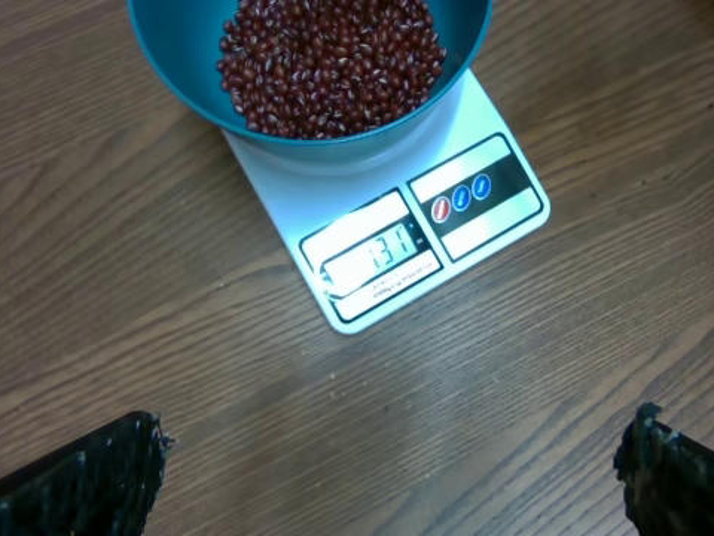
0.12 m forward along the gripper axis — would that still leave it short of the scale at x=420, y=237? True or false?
True
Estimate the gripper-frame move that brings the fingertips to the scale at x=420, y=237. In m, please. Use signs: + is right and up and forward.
0.013, -0.038, 0.197
